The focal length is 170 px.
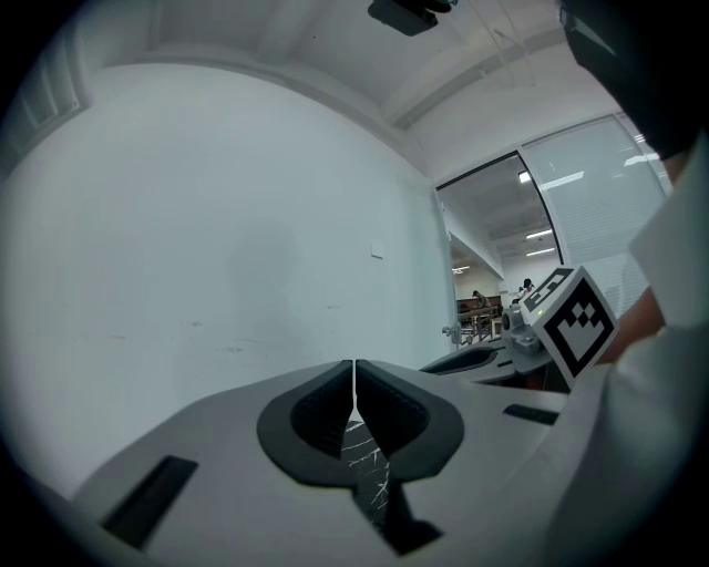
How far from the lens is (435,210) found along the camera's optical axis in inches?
59.66

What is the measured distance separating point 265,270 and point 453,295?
1519 mm

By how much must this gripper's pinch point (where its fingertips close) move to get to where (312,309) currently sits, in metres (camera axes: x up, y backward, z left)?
(-0.056, -0.539, 0.172)

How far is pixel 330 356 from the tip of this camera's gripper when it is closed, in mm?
620

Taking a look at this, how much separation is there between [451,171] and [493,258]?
5025mm

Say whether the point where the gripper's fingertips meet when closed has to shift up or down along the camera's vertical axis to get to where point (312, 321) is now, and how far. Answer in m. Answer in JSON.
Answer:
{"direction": "down", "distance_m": 0.104}

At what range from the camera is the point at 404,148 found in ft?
5.879

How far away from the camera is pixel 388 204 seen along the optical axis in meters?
1.039

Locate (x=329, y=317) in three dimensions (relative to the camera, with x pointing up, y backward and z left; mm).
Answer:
(-148, -688, 104)

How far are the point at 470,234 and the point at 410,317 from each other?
123.87 inches

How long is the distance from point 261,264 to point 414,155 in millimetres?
2245

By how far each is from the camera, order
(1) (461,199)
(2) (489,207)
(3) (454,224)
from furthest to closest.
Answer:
1. (2) (489,207)
2. (1) (461,199)
3. (3) (454,224)

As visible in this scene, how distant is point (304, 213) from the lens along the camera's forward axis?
0.673m

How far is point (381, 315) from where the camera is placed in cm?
86.7

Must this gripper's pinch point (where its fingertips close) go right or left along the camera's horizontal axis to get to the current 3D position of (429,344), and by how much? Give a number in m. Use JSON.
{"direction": "right", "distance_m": 0.540}

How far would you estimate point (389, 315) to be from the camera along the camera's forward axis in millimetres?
901

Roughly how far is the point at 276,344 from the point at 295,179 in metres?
0.695

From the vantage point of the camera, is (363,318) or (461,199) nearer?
(363,318)

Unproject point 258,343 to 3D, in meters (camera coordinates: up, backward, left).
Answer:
(-0.213, -0.509, 0.327)

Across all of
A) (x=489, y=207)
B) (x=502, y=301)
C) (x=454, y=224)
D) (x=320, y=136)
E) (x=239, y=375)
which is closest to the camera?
(x=239, y=375)

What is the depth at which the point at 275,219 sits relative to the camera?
0.595m

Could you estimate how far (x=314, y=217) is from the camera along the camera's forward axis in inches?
27.57

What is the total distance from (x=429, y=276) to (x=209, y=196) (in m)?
1.364

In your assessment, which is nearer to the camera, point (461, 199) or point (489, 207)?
point (461, 199)

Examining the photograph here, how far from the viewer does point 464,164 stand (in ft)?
4.340

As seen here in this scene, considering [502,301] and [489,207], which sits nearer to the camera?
[489,207]

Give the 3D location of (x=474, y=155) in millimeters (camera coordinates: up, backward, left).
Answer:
(1283, -1230, -1218)
